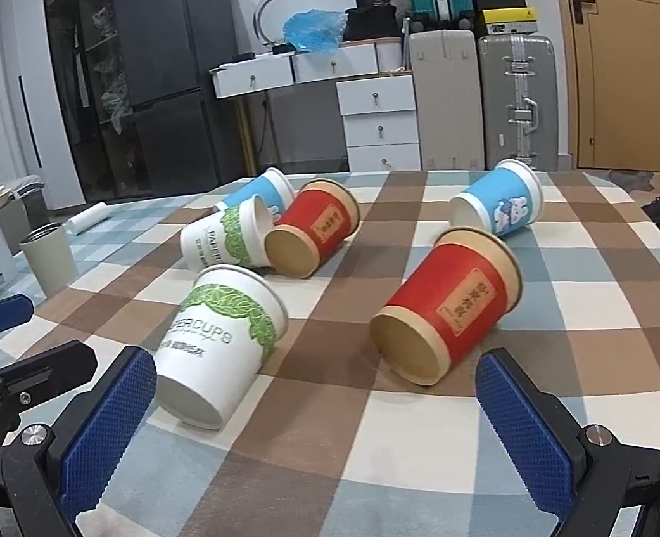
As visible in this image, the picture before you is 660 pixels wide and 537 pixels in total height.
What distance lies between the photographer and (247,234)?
351 mm

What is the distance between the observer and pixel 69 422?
7.0 cm

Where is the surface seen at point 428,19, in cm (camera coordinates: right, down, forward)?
(45.3, -109.6, 143.6)

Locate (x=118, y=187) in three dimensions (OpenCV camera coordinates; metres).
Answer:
(-1.487, -0.556, 2.405)

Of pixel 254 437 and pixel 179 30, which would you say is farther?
pixel 179 30

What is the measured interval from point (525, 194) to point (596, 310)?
5.60 inches

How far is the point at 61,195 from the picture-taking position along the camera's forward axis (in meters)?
2.58

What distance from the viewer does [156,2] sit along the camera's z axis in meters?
1.56

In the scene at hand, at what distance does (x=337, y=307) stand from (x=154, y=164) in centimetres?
213.6

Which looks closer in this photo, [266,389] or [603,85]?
[266,389]

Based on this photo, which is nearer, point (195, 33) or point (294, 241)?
point (294, 241)

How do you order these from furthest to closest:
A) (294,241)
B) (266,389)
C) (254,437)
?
(294,241) → (266,389) → (254,437)

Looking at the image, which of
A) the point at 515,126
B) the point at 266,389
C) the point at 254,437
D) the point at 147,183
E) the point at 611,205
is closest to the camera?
the point at 254,437

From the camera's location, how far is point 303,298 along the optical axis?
0.33 meters

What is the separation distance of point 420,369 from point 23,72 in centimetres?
349.9

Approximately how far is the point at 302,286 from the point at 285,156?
2.11 metres

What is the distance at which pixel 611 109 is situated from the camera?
65.92 inches

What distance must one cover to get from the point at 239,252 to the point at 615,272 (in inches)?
13.89

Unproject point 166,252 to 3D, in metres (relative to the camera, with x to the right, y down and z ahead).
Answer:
(-0.208, -0.018, 0.465)

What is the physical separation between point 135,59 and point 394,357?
7.432 feet

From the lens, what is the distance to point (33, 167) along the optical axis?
8.229ft

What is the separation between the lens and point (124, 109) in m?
2.09

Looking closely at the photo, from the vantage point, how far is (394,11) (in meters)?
1.49
